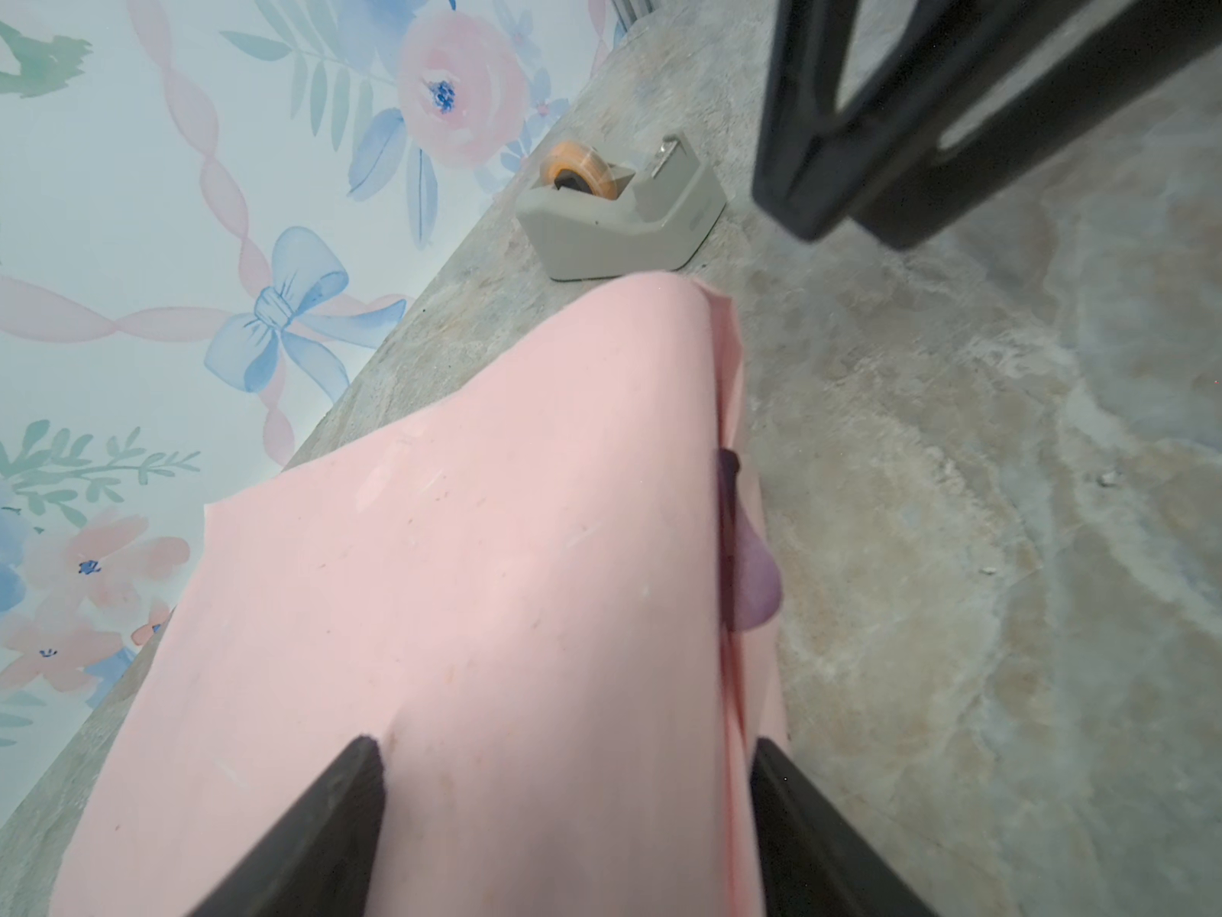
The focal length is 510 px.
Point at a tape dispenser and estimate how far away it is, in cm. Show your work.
Pixel: (606, 218)
Endpoints: (516, 215), (724, 198)
Size in pixels = √((724 - 516)² + (215 - 198)²) = 209 px
True size ≈ 12.2 cm
Depth = focal length · true size / size in pixels = 510 · 12.2 / 209 = 29.8 cm
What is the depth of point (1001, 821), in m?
0.104
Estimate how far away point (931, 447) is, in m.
0.151
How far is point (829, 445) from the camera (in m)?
0.169
